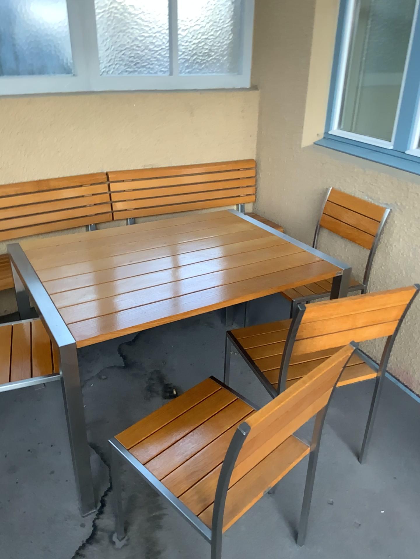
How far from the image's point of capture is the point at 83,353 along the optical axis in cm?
249

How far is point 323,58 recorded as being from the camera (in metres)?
2.67

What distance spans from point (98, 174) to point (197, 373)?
1.39 m

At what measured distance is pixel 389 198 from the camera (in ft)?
7.48

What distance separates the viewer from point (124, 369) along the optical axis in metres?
2.44

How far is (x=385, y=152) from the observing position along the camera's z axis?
249cm

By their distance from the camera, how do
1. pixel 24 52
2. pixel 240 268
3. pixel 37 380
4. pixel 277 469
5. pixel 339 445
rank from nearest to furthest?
pixel 277 469
pixel 37 380
pixel 240 268
pixel 339 445
pixel 24 52

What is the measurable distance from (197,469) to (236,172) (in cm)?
239

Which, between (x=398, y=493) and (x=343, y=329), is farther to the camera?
(x=398, y=493)

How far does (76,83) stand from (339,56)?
5.23 feet

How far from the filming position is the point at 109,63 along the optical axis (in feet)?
9.48

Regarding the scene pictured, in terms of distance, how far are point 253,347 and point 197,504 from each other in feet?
2.55

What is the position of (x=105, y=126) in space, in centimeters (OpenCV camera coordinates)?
(-64, -90, 284)

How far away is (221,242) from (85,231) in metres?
0.66

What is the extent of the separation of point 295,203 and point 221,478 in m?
2.17

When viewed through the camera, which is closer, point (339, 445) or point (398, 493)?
point (398, 493)

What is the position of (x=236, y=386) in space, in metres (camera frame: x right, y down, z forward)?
(0.14, 0.58, 2.36)

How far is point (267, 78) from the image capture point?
3.03m

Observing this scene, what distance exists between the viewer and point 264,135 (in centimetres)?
316

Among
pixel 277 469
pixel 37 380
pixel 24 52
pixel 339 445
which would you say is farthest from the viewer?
pixel 24 52

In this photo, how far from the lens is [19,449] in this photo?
195cm

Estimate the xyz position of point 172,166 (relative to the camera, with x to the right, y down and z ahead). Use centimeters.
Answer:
(-25, -73, 313)

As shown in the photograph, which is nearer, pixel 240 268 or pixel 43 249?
pixel 240 268
